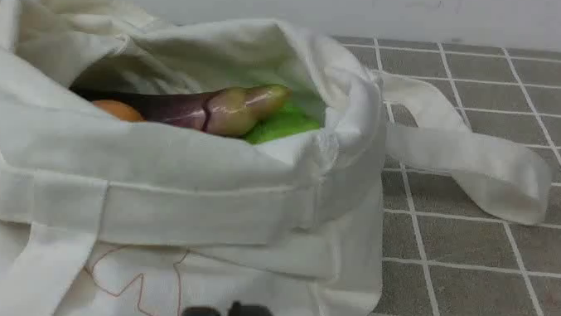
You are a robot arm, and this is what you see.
Which one is closer up, the surface at (508, 8) or the slim purple eggplant at (186, 105)?
Answer:
the slim purple eggplant at (186, 105)
Camera distance of the surface at (337, 32)?
Answer:
58.1 centimetres
What is the distance between the camera and the surface at (107, 268)?
Answer:
25.5 centimetres
the surface at (184, 223) vs the surface at (388, 250), which is further away
Answer:
the surface at (388, 250)
What's the z-distance of the surface at (490, 79) from the camera?
Answer:
54.2 centimetres
Is it more than 120 centimetres from the camera to the surface at (403, 33)?
Answer:
no
